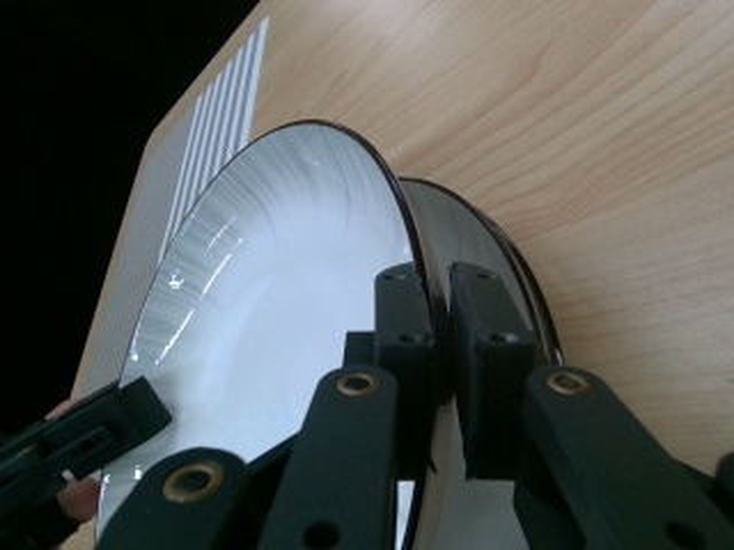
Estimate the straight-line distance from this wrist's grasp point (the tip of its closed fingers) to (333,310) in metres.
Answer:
0.067

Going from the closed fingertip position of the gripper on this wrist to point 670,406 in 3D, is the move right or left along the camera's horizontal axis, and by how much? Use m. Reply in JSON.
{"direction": "right", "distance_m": 0.064}

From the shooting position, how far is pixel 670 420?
0.124 m

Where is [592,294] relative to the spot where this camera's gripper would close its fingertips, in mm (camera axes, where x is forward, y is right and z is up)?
(39, 55, 0)

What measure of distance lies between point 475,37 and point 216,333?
183 millimetres

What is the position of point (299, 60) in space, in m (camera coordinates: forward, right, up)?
(0.402, -0.054, 0.172)

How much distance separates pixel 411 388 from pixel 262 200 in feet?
0.427

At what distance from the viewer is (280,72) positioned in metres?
0.422

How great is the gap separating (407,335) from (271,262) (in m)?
0.126

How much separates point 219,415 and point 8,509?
7.3cm

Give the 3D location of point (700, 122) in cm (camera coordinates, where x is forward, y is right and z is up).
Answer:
(14.3, 10.0, 4.6)

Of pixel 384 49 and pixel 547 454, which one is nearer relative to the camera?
pixel 547 454

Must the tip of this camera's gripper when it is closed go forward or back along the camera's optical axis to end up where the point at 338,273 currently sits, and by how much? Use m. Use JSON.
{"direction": "forward", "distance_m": 0.061}

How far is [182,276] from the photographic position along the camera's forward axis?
212 mm

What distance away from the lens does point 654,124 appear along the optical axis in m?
0.154

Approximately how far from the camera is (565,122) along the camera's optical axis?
181 mm

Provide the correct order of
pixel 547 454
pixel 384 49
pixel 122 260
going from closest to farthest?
pixel 547 454, pixel 384 49, pixel 122 260

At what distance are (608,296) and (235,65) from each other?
498 mm

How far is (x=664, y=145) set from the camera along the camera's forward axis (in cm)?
14.9

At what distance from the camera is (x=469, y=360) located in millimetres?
78

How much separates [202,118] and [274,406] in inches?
17.95

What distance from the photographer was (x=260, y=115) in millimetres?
424

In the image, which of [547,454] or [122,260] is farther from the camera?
[122,260]

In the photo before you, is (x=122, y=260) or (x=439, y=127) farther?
(x=122, y=260)

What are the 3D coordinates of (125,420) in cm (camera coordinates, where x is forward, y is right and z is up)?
(19.9, -9.4, -5.7)

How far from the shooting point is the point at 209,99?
56.0 centimetres

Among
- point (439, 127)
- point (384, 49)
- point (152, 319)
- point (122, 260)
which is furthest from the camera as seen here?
point (122, 260)
